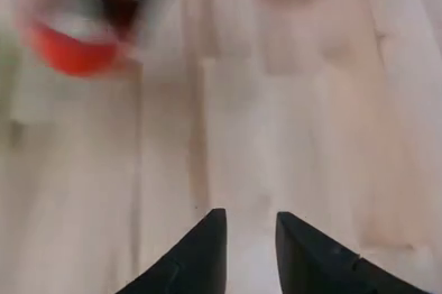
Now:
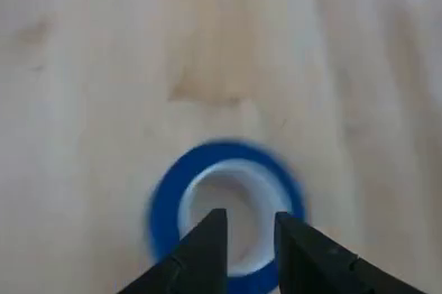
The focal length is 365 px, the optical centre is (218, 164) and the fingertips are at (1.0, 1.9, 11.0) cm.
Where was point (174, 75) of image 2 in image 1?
[360, 223]
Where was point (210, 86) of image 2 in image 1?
[391, 232]
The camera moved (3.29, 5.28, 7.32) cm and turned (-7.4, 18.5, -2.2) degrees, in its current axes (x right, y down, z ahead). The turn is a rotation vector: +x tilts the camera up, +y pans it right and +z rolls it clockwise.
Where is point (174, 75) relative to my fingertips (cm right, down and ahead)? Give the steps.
Same point in image 1: (360, 223)
Lens distortion: small
With the camera's turn undone = (360, 223) rotated by (7.4, -18.5, 2.2) degrees = (233, 175)
Disparity in y = 175 − 75 = 100 px
Pixels from centre = 175 − 164 = 11 px
Depth = (focal length × move down − pixels from centre × move ahead) / disparity = (365 × 5.28 − 11 × 7.32) / 100 = (1927.2 − 80.52) / 100 = 1846.68 / 100 = 18.5 cm
Right of the camera = (x − centre x) × depth / focal length = (174 − 218) × 18.5 / 365 = -2.2 cm
Down from the camera = (y − centre y) × depth / focal length = (75 − 164) × 18.5 / 365 = -4.5 cm
From the fingertips = (right, down, depth) − fingertips = (-2.2, -4.5, 18.5) − (1.0, 1.9, 11.0) = (-3.2, -6.4, 7.5) cm
Between the fingers? no
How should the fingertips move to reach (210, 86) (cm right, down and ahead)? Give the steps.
Same point in image 1: (391, 232)
Lens distortion: small
With the camera's turn undone = (391, 232) rotated by (7.4, -18.5, 2.2) degrees = (259, 184)
Disparity in y = 184 − 86 = 98 px
Pixels from centre = 184 − 164 = 20 px
Depth = (focal length × move down − pixels from centre × move ahead) / disparity = (365 × 5.28 − 20 × 7.32) / 98 = (1927.2 − 146.4) / 98 = 1780.8 / 98 = 18.2 cm
Right of the camera = (x − centre x) × depth / focal length = (210 − 218) × 18.2 / 365 = -0.4 cm
Down from the camera = (y − centre y) × depth / focal length = (86 − 164) × 18.2 / 365 = -3.9 cm
From the fingertips = (right, down, depth) − fingertips = (-0.4, -3.9, 18.2) − (1.0, 1.9, 11.0) = (-1.4, -5.8, 7.2) cm
Between the fingers? no
